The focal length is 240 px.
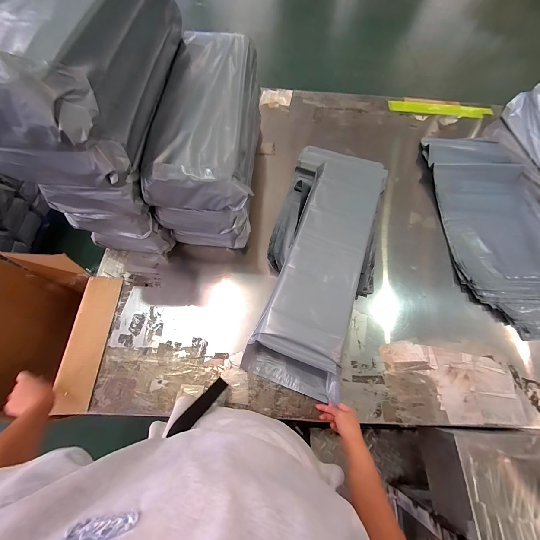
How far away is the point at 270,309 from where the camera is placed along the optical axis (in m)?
0.640

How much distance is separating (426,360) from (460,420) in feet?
0.532

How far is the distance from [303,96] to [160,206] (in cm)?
101.8

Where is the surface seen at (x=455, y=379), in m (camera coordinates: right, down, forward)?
(0.531, 0.315, 0.688)

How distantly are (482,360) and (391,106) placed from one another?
1.178 m

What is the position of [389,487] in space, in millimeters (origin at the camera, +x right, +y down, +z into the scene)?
(405, 738, 815)

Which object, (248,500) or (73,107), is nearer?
(248,500)

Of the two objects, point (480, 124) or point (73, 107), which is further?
point (480, 124)

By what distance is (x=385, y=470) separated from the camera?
83.7 cm

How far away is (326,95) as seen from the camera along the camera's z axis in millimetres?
1226

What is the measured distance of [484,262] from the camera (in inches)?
32.39

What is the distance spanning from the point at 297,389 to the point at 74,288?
78.2cm

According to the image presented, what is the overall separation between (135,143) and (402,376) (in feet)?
2.973

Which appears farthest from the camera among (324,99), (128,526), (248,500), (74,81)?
(324,99)

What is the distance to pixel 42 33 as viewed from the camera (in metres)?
0.358

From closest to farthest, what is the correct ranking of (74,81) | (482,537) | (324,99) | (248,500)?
(248,500)
(74,81)
(482,537)
(324,99)

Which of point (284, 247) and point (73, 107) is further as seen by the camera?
point (284, 247)

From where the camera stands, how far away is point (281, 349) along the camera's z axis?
605 millimetres

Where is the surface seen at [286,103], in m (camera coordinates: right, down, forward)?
(0.081, -0.809, 1.170)

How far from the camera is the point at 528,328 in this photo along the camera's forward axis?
2.458 feet

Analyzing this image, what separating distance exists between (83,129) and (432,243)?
40.94 inches

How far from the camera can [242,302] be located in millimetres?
756

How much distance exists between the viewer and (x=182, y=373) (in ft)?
2.153
